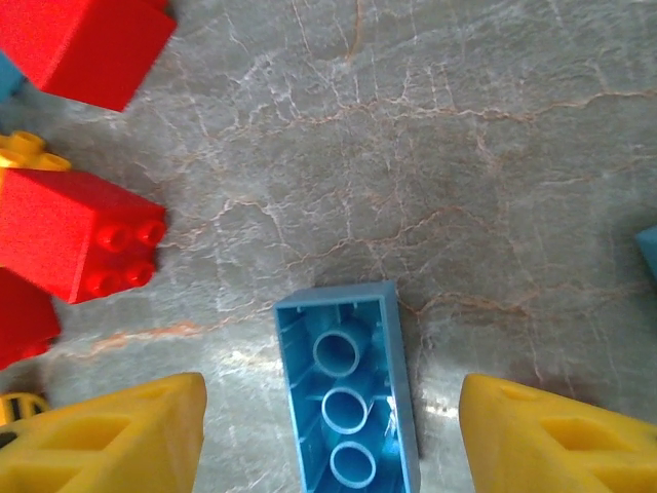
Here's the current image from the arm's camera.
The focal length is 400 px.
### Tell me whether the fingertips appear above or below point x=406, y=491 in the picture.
above

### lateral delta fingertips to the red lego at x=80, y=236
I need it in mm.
76 to the left

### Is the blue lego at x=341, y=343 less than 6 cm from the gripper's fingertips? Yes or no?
yes

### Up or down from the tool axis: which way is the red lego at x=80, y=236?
up

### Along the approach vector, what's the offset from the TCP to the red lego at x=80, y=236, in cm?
3.9

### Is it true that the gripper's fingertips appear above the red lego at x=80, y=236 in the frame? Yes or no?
no

